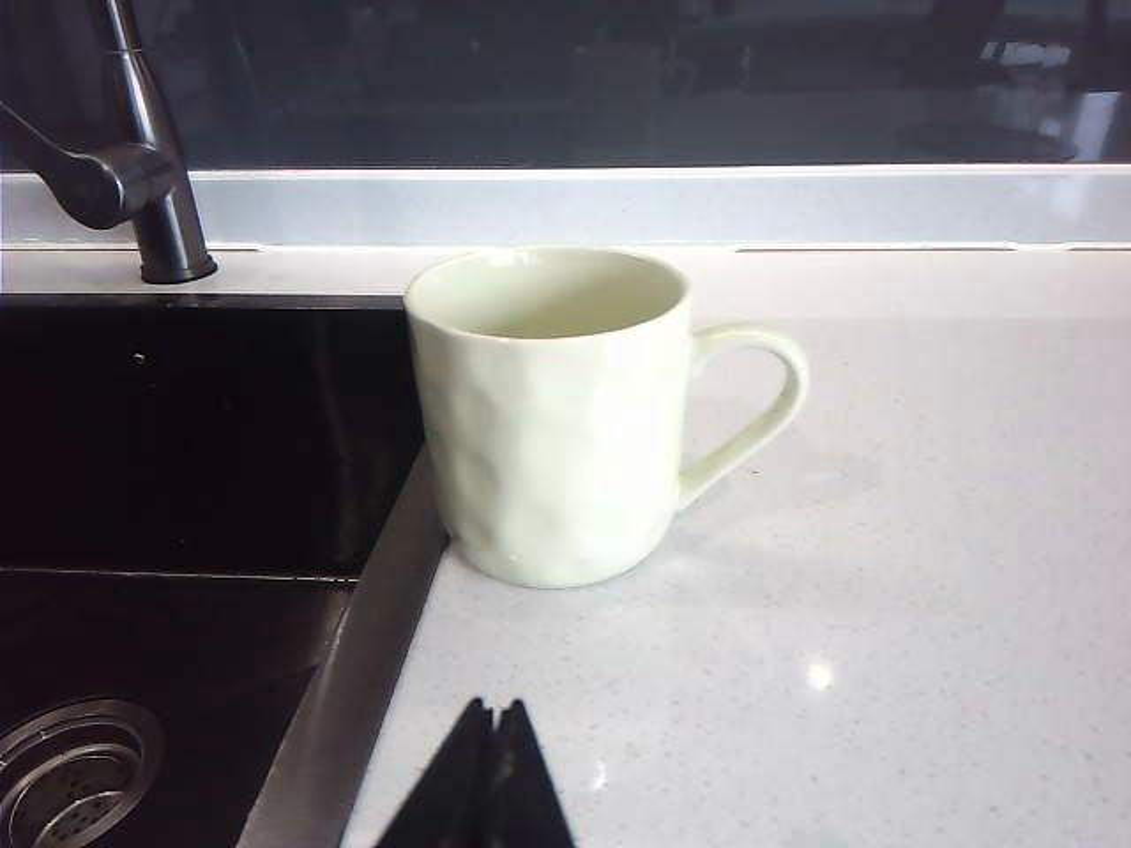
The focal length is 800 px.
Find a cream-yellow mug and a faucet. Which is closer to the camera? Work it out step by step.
Cream-yellow mug: at (554, 416), depth ≈ 23.1 cm
Faucet: at (149, 168), depth ≈ 50.2 cm
Compare the depths: 23.1 < 50.2
Closer to the camera: cream-yellow mug
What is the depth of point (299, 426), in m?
0.51
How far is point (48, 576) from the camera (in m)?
0.59
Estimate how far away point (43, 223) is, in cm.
59.8
